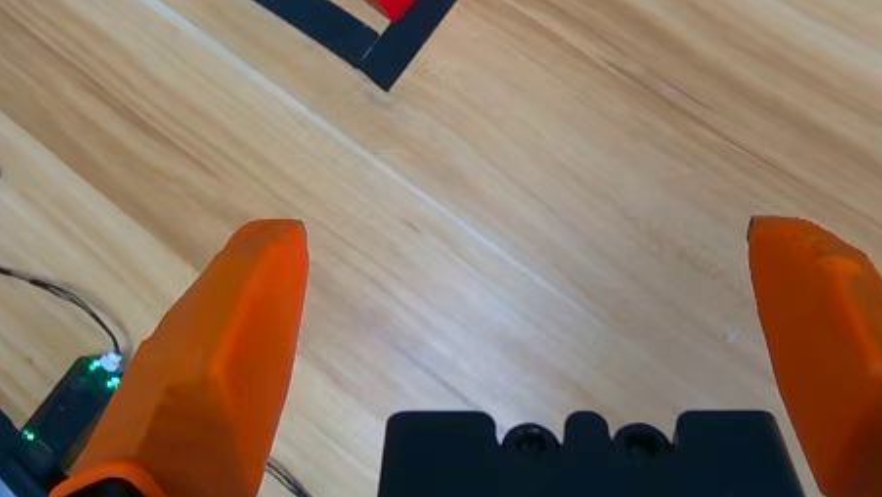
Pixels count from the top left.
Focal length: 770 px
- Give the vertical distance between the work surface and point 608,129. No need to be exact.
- around 0 inches
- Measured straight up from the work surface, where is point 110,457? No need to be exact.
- around 10 inches
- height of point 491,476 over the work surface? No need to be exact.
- around 10 inches
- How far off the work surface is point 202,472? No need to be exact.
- around 9 inches
